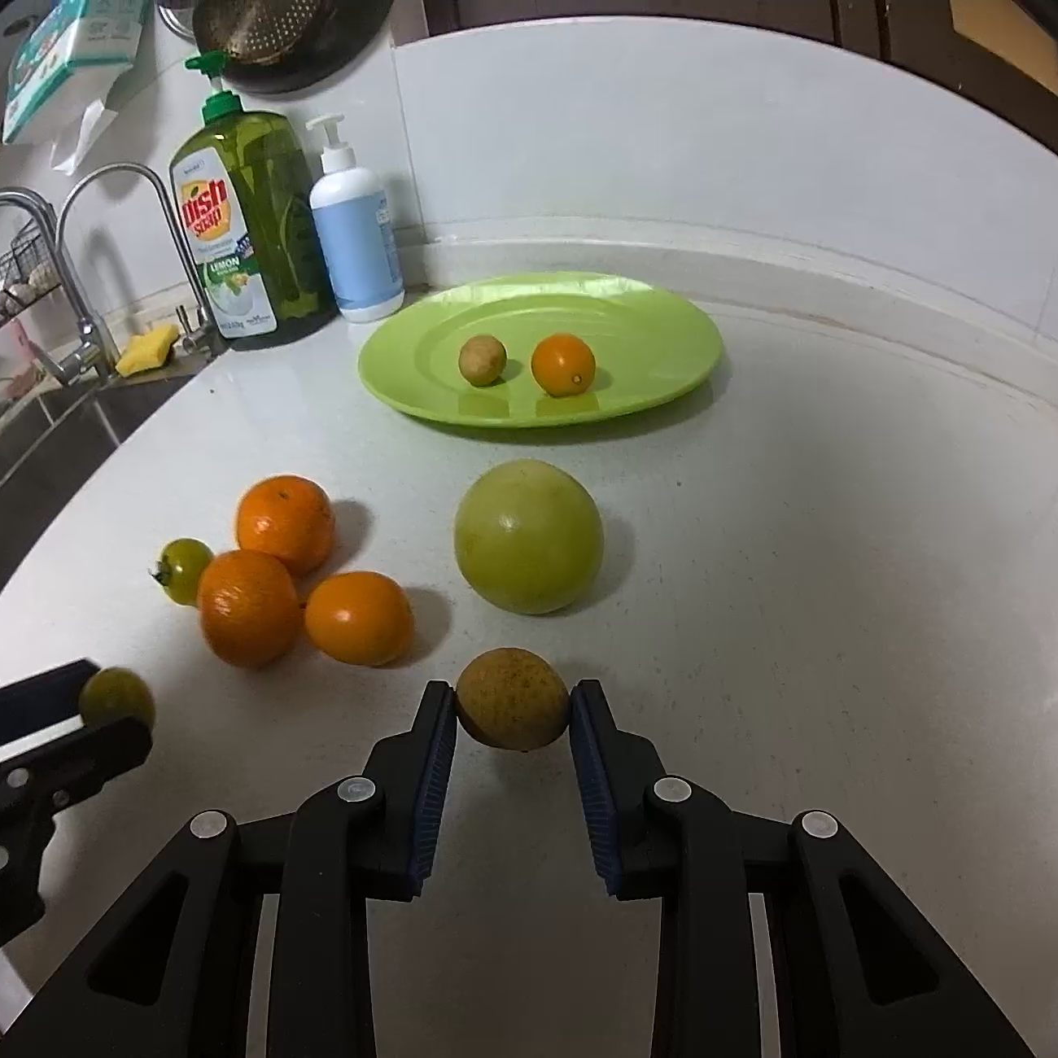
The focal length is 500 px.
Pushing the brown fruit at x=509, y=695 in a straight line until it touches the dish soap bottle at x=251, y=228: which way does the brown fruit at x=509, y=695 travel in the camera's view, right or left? Left
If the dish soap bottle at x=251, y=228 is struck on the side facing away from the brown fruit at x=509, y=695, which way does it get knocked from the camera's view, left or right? Right
